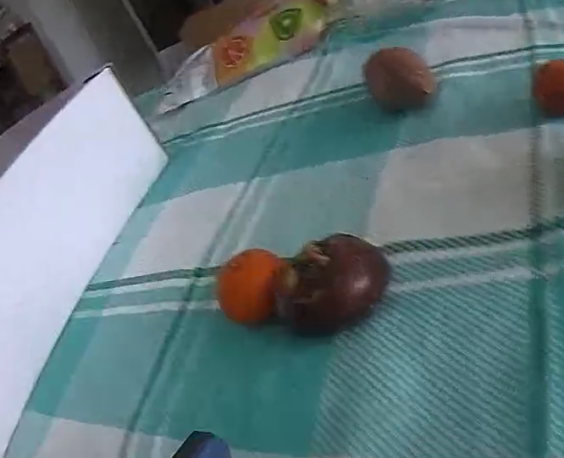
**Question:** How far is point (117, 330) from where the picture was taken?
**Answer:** around 11.6 inches

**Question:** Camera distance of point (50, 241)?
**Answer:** around 13.2 inches

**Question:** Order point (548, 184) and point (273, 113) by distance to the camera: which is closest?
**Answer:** point (548, 184)

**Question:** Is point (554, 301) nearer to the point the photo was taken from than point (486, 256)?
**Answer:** yes

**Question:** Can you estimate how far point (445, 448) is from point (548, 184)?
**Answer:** around 4.9 inches

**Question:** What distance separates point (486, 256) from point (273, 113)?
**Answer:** around 9.9 inches

